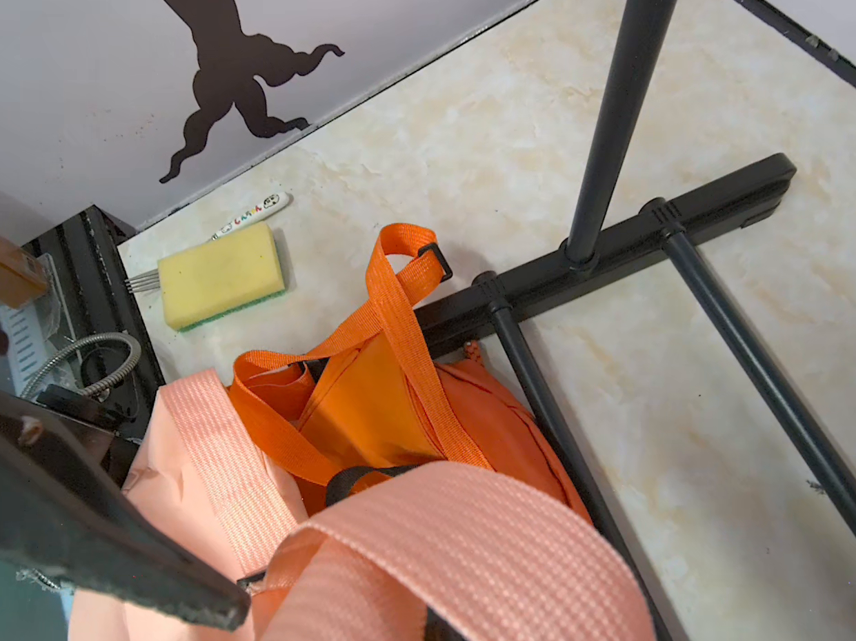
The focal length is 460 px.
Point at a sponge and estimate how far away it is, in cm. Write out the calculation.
Pixel: (216, 276)
Opposite edges: (161, 298), (278, 253)
Size in the image = √((278 − 161)² + (298 − 253)²) = 125 px
Real size ≈ 12.1 cm
Depth = focal length × real size ÷ size in the image = 460 × 12.1 ÷ 125 = 44.5 cm
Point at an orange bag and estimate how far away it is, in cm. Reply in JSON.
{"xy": [385, 407], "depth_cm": 34.3}
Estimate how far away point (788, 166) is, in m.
0.383
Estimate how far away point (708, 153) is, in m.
0.444
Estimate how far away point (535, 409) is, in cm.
35.5
